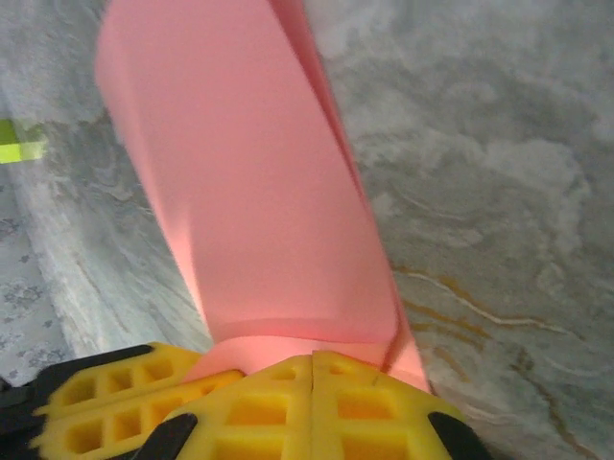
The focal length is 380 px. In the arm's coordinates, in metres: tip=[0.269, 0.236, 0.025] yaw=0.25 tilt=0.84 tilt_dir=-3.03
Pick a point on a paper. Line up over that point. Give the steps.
Paper: at (221, 103)
Going straight down, the gripper lands at: (335, 357)
Gap right in the image: about -0.039 m
Gap up in the image: about 0.065 m
Image right, in the arm's axes = (cos(yaw), sin(yaw)) = (cos(0.25), sin(0.25)) = (0.969, 0.247)
Image up, in the arm's axes = (-sin(yaw), cos(yaw)) = (-0.247, 0.969)
Move = gap right * image right + gap up * image up = -0.039 * (0.969, 0.247) + 0.065 * (-0.247, 0.969) = (-0.054, 0.053) m
New position = tip + move = (0.269, 0.236) + (-0.054, 0.053) = (0.215, 0.289) m
Distance to move = sqrt((-0.054)^2 + 0.053^2) = 0.076 m
Lined up to begin with (within 0.02 m)? 0.076 >= 0.02, so no
